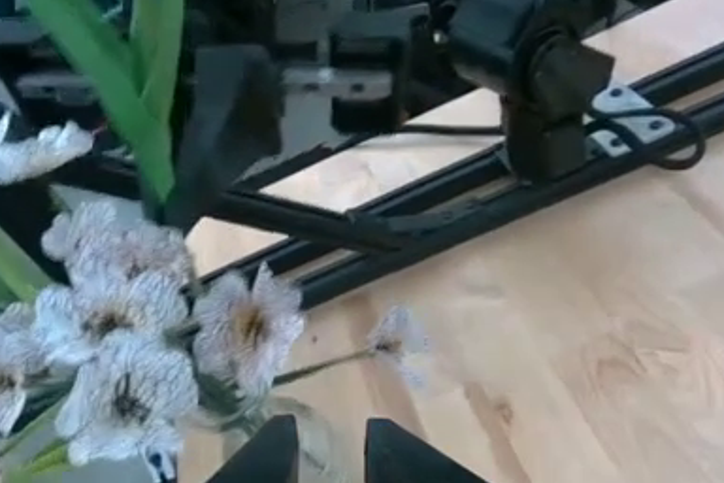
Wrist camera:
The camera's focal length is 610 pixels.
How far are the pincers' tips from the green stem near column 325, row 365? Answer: 36.1 cm
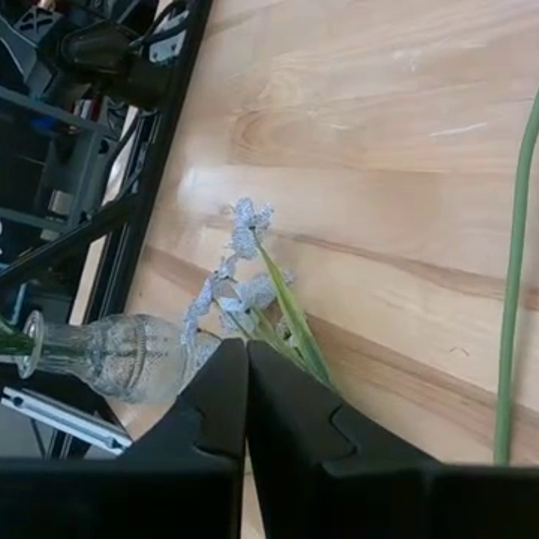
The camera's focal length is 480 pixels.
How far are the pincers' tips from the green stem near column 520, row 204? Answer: 16.9 cm
